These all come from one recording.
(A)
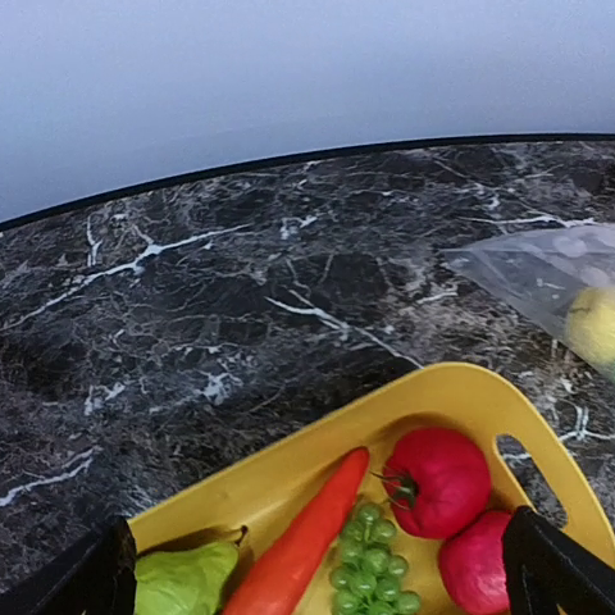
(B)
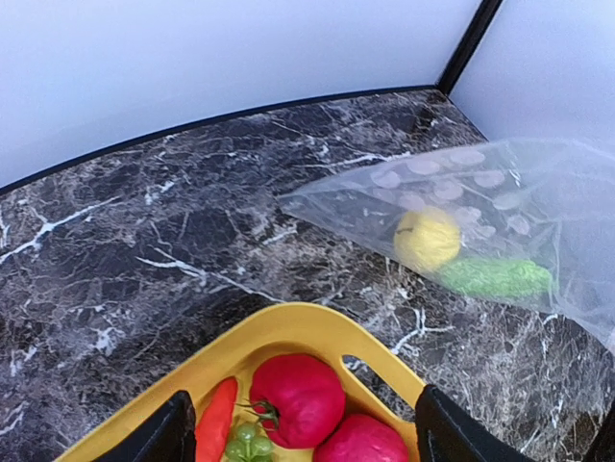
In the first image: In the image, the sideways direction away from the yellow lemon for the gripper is left.
